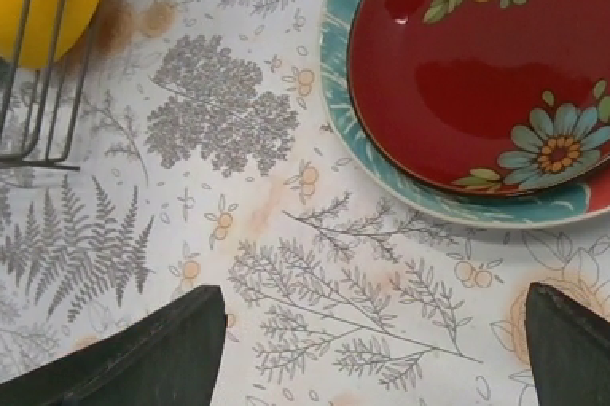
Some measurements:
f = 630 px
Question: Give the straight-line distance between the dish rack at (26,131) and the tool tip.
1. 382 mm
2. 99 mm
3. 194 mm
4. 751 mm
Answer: 1. 382 mm

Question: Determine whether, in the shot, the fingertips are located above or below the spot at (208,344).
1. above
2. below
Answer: 1. above

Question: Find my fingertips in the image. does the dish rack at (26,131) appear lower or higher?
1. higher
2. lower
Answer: 1. higher

